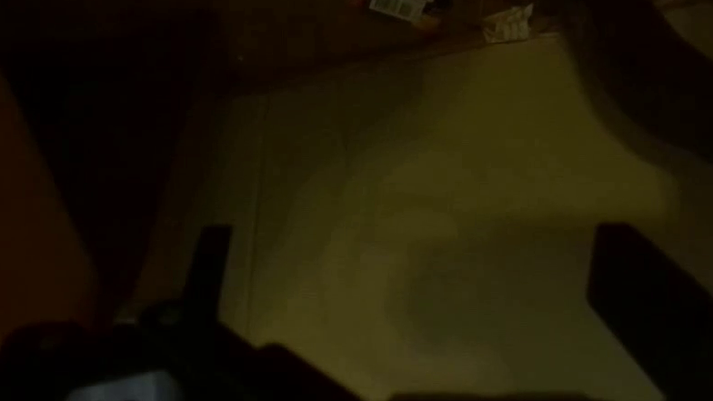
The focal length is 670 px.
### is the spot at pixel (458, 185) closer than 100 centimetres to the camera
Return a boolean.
True

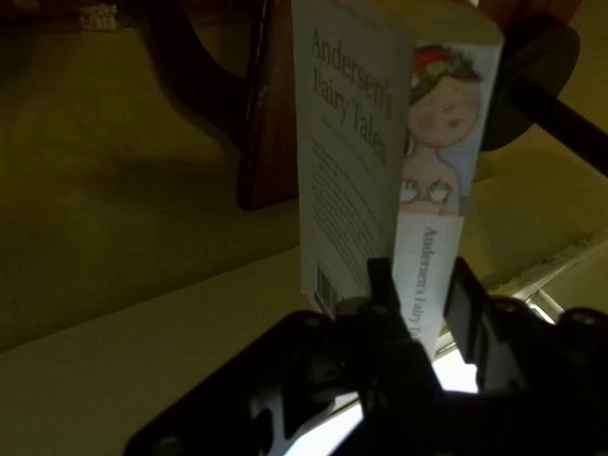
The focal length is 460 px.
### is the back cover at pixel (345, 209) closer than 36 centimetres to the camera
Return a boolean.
True

